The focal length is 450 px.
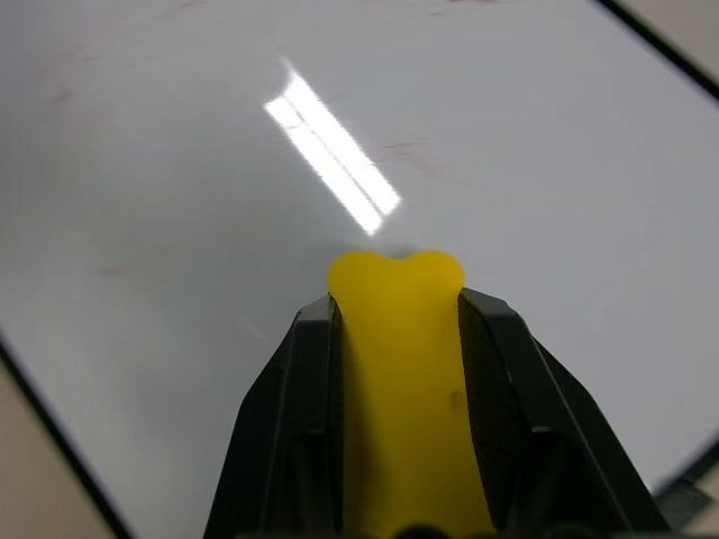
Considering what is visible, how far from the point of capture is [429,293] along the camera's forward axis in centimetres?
9.4

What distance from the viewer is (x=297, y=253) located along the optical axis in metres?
0.123

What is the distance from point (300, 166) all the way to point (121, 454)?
0.090 m

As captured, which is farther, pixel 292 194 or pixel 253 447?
pixel 292 194

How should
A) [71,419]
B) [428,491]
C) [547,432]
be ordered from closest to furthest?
1. [547,432]
2. [428,491]
3. [71,419]

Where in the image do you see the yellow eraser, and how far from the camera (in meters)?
(399, 382), 0.091 meters

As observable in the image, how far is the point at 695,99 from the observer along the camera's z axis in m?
0.125

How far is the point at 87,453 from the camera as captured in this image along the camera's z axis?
114 millimetres

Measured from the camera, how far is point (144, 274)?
123 mm

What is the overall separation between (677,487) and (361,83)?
13.7 centimetres

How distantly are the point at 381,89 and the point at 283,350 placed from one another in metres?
0.088

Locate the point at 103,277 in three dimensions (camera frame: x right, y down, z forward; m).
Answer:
(-0.070, 0.002, 0.124)

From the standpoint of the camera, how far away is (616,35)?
5.08 inches

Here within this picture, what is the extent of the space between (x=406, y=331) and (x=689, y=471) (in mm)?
84

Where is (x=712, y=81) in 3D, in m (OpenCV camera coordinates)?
(0.103, -0.054, 0.126)

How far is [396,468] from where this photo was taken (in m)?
0.087

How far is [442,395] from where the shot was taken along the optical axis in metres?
0.090

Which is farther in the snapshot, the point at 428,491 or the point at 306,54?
the point at 306,54
